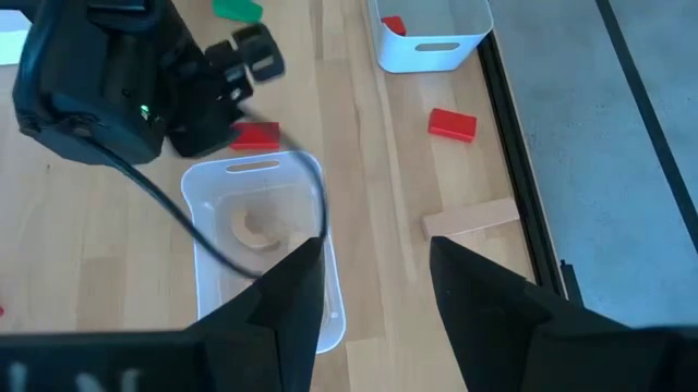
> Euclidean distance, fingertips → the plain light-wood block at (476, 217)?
About 36.1cm
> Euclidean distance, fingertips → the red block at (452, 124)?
About 39.8cm
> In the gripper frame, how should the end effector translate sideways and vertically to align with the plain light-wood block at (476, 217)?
Right: 14.7cm; down: 12.6cm
